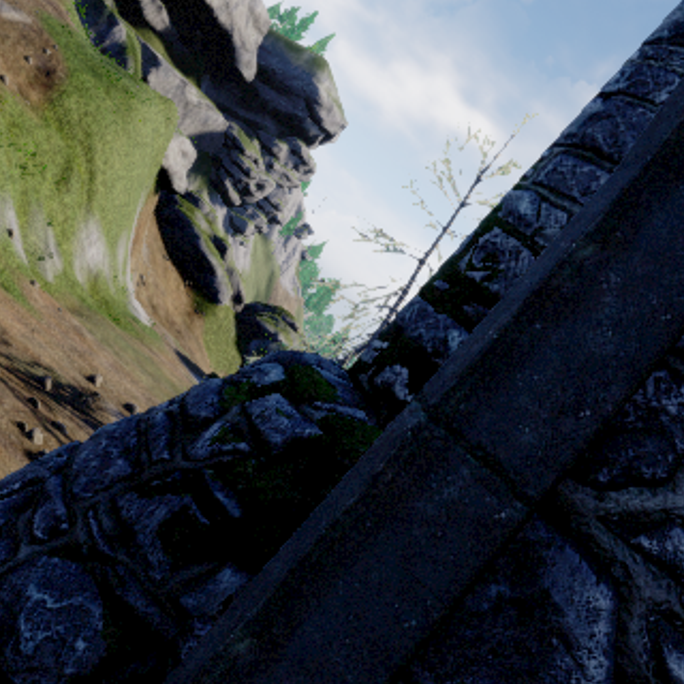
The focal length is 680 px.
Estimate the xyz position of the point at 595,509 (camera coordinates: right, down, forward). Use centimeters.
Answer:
(65, 42, 176)

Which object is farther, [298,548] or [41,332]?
[41,332]

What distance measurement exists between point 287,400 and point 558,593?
10.6ft

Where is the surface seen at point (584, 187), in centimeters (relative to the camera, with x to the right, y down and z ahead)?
(191, -122, 509)

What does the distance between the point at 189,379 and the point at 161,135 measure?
1247 cm

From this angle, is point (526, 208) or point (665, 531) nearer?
point (665, 531)

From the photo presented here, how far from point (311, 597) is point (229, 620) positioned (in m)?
0.30

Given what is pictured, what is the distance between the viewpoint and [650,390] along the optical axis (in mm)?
1816

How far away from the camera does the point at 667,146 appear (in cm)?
179

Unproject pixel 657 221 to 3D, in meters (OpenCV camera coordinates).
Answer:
(0.84, -0.32, 1.72)

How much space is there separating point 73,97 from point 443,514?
22977mm

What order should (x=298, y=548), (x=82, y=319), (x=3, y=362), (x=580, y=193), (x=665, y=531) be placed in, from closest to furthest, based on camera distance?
(x=665, y=531), (x=298, y=548), (x=580, y=193), (x=3, y=362), (x=82, y=319)

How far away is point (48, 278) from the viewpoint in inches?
719

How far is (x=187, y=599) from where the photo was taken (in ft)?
14.3

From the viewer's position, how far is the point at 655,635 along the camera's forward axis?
62.6 inches

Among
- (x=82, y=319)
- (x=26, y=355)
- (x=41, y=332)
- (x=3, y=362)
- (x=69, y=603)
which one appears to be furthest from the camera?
(x=82, y=319)

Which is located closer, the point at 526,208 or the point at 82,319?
the point at 526,208

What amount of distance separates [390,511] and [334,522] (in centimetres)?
16

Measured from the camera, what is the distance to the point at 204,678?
6.15 ft

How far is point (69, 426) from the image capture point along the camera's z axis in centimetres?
1006

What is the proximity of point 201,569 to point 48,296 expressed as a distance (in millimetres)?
13570

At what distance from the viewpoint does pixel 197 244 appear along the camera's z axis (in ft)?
136

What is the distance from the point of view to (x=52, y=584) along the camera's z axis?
4.42 metres
